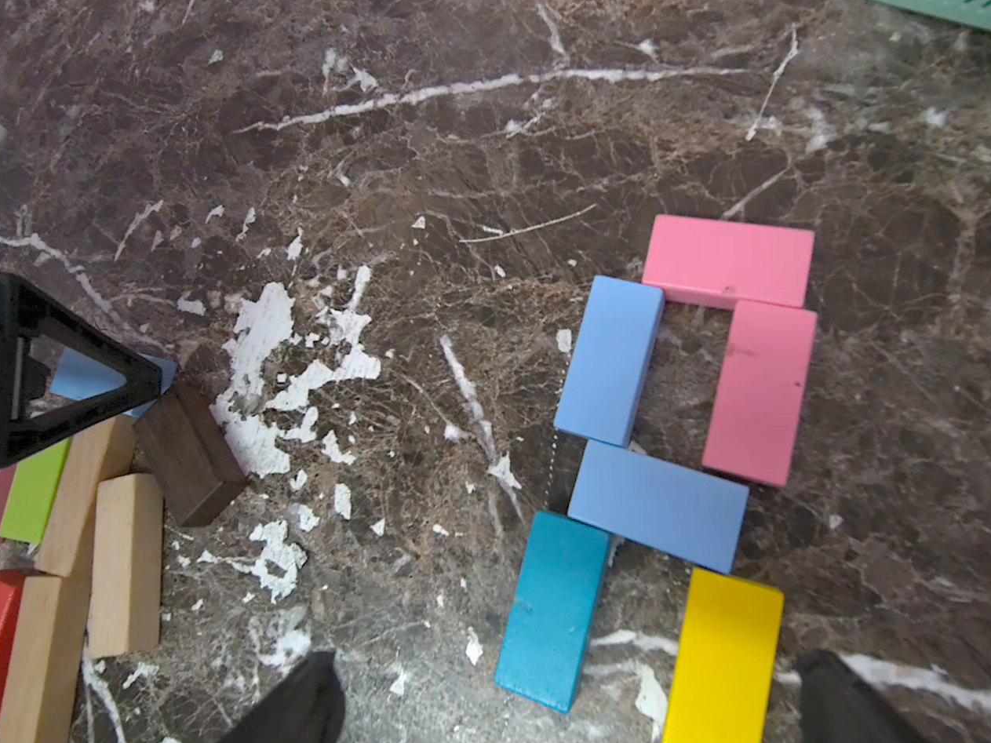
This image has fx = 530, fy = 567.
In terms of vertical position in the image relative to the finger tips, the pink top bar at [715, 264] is further up.
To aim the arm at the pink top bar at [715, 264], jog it 0.056 metres to the right and 0.035 metres up.
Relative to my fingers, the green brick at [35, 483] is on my left.
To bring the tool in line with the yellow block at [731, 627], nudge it right.
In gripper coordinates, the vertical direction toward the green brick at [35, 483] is down.
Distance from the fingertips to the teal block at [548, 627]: 0.103 metres.
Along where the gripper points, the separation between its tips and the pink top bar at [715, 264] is 0.139 metres.
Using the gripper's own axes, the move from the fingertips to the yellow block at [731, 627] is 0.055 metres to the right, 0.062 metres down and 0.063 metres forward.
